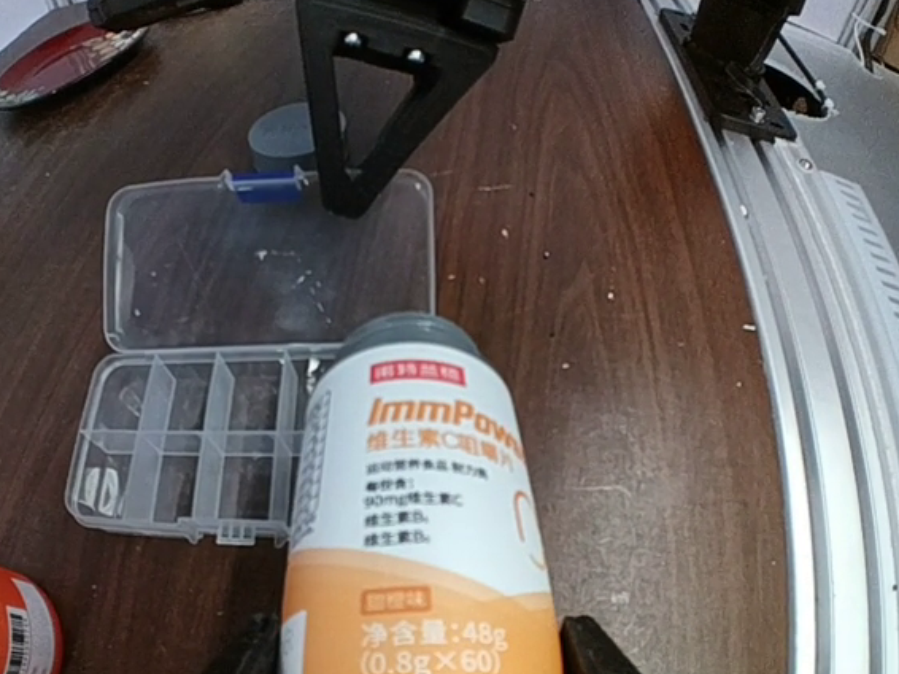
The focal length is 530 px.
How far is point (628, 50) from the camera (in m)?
0.341
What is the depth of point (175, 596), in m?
0.154
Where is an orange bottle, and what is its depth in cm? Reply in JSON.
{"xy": [0, 623], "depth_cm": 11.2}
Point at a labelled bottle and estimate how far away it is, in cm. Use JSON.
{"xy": [421, 620], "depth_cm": 7.0}
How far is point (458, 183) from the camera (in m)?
0.250
